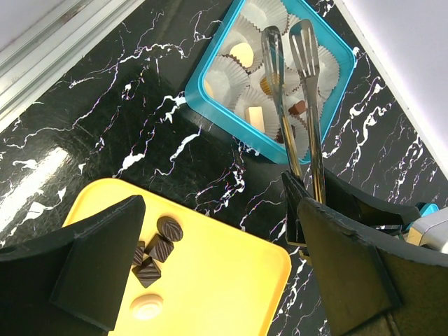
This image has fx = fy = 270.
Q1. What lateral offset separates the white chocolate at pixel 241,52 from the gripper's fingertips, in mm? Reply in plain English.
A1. For the fingers to line up with the white chocolate at pixel 241,52, the hand should shift 21 mm to the right.

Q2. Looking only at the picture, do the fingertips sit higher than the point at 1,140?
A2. No.

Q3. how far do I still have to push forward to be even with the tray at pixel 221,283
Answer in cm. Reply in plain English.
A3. The fingertips would draw level with the tray at pixel 221,283 after a forward move of 4.1 cm.

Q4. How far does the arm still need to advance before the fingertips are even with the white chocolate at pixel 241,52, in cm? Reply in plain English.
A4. The forward offset of the white chocolate at pixel 241,52 from the gripper's fingertips along the gripper's pointing direction is 25.5 cm.

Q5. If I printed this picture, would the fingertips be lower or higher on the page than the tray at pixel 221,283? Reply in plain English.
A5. In the picture, the fingertips appear higher than the tray at pixel 221,283.

